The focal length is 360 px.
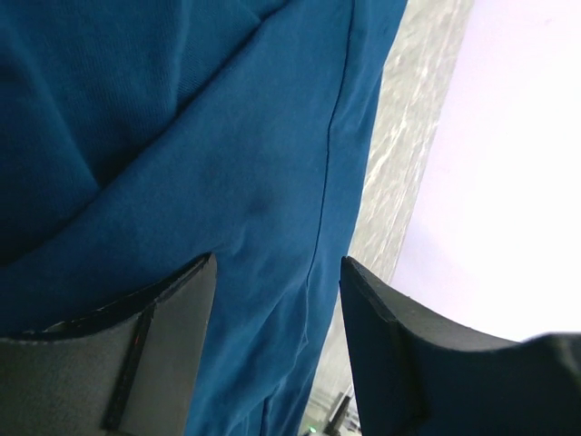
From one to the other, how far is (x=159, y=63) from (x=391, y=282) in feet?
2.38

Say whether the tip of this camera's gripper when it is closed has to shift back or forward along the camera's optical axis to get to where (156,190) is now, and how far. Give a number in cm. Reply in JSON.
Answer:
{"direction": "back", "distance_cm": 3.4}

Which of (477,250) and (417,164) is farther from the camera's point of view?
(477,250)

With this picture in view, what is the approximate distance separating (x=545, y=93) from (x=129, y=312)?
25.40 inches

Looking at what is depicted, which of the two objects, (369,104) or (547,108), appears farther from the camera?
(547,108)

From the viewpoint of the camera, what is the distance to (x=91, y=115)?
9.5 centimetres

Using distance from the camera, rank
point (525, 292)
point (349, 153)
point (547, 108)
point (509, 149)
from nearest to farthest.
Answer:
point (349, 153)
point (547, 108)
point (509, 149)
point (525, 292)

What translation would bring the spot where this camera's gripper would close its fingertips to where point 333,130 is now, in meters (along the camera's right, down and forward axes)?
(0.033, -0.073, 0.068)

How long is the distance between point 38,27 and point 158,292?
0.07 metres

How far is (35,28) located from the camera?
0.257 feet

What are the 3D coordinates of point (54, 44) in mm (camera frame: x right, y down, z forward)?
(-55, -41, 82)

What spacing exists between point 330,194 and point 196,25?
14.8 cm

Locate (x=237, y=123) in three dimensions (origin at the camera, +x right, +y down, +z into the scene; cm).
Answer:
(-2.0, -3.8, 14.0)

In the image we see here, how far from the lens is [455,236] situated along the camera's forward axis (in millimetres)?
655

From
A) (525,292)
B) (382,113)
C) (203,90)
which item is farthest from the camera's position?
(525,292)

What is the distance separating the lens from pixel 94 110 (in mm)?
95

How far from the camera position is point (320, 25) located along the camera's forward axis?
17.0cm

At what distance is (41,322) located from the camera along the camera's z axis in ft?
0.31

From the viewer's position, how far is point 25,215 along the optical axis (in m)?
0.09

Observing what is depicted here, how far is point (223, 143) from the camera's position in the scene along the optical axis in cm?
13.6

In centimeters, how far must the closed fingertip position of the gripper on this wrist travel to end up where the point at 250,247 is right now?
2.5

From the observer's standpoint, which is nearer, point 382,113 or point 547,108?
point 382,113

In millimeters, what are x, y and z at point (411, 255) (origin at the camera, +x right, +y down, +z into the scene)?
(246, 71, 712)

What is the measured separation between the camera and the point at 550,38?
504 mm

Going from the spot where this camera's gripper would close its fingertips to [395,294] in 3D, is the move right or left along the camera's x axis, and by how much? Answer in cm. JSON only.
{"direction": "right", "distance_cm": 3.6}

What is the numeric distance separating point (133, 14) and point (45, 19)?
21mm

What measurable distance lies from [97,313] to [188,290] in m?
0.03
